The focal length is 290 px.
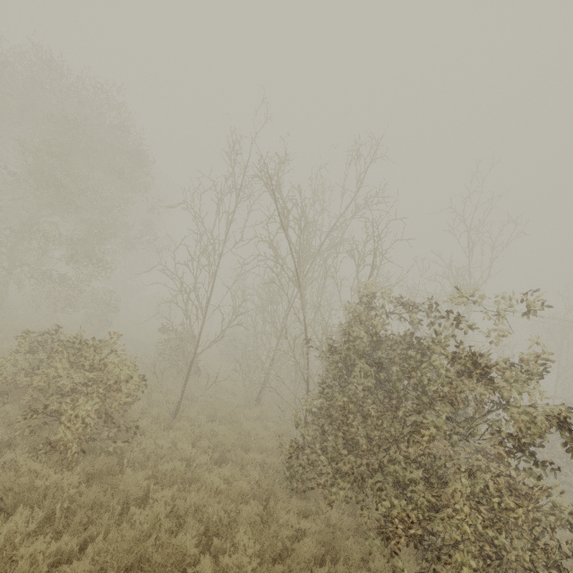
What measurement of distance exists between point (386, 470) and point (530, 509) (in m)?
2.45

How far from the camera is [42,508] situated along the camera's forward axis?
5238 millimetres

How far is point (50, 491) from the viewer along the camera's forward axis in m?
5.29

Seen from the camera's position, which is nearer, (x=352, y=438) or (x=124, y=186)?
(x=352, y=438)

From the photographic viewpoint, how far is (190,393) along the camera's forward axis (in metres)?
13.4

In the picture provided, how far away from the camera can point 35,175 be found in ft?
43.9

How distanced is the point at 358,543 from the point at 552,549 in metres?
3.97

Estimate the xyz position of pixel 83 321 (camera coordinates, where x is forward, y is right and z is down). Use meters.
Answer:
(18.03, -12.76, 2.23)

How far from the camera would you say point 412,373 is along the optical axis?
6.29 m

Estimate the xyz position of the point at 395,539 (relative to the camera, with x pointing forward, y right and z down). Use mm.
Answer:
(5039, 1913, 4449)

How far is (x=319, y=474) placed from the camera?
6957 millimetres

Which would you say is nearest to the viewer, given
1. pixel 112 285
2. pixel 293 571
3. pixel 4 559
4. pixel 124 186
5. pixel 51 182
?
pixel 4 559

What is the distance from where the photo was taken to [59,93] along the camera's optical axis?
53.0 feet

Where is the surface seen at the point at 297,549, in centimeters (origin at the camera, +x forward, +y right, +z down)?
(574, 22, 527)

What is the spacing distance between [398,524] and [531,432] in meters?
2.94

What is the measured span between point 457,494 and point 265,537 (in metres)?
3.85

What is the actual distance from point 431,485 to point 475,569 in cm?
128

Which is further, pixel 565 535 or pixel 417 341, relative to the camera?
pixel 565 535

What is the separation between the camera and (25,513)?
14.6 feet

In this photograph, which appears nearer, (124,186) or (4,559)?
(4,559)

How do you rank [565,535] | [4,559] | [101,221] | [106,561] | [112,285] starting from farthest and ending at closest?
[112,285]
[101,221]
[565,535]
[106,561]
[4,559]

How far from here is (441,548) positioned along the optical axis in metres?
5.92

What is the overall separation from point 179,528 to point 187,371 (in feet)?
18.0
